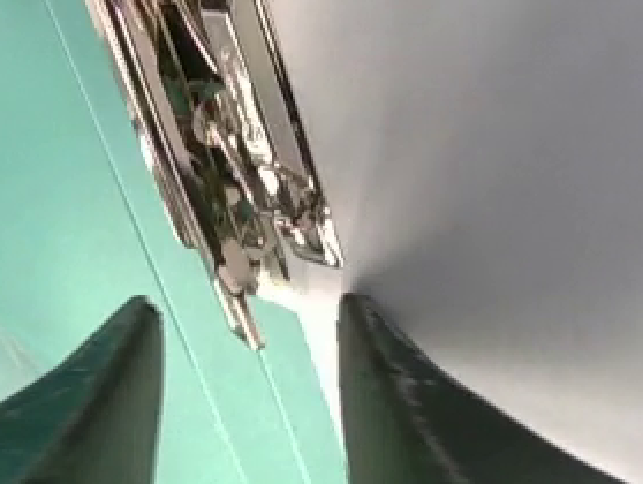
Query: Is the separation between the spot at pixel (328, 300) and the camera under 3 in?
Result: no
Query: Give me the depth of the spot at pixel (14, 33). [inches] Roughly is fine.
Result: 6
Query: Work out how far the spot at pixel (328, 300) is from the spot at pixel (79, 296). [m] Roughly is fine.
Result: 0.08
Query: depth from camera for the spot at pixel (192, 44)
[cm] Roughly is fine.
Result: 13
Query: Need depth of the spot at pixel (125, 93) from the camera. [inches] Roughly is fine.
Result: 6
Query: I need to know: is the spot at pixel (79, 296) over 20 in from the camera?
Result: no
